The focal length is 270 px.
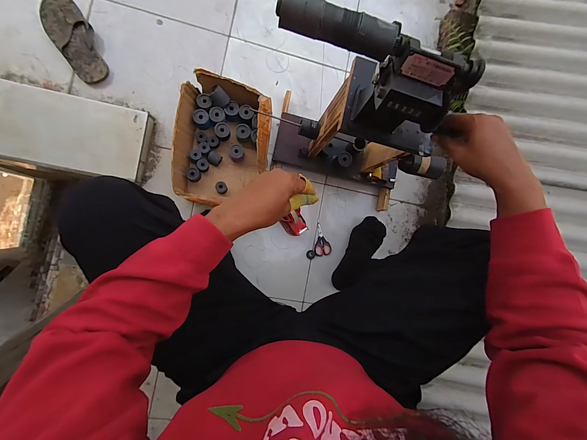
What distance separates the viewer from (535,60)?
804 mm

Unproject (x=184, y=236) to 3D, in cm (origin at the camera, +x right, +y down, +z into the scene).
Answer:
(-14.4, 2.2, 35.0)

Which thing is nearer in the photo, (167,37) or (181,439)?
(181,439)

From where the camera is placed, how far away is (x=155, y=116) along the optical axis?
816 mm

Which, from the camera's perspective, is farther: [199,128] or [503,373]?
[199,128]

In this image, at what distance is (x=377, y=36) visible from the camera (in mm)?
332

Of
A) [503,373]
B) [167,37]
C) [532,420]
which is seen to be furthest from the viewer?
[167,37]

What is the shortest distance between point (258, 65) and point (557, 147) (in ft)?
3.073

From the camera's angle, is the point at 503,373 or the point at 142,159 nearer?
the point at 503,373

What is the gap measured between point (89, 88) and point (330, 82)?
29.27 inches

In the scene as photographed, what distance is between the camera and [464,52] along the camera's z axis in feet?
2.899

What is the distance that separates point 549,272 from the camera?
34.2 cm

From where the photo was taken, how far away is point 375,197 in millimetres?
945

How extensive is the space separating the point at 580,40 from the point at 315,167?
2.851ft

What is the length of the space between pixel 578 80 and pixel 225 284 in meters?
1.095

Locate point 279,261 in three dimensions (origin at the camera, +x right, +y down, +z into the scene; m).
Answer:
(-0.045, 0.138, 0.880)

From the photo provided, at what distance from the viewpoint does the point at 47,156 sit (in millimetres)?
716

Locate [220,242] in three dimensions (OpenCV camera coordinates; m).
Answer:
(-0.099, 0.031, 0.362)

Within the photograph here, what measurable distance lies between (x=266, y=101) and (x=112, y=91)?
46.7 centimetres

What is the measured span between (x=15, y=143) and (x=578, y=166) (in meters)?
1.585

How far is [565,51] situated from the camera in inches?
30.89

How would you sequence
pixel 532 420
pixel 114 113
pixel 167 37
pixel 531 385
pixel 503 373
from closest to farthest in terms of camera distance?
pixel 532 420
pixel 531 385
pixel 503 373
pixel 114 113
pixel 167 37

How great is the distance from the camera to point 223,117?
2.623 ft
